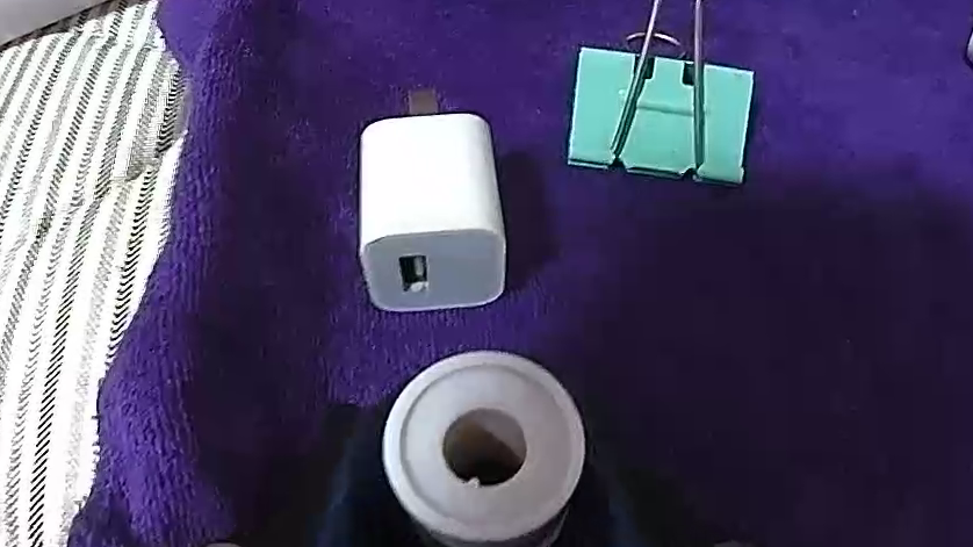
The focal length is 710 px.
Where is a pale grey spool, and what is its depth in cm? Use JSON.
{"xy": [482, 458], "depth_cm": 10.7}
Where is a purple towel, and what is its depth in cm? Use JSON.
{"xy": [836, 368], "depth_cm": 13.4}
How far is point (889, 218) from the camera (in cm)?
15.5
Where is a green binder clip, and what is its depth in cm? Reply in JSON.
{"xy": [662, 124], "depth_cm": 15.7}
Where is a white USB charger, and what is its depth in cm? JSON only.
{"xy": [430, 211], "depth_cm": 12.5}
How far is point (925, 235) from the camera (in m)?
0.152
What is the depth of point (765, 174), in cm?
16.2
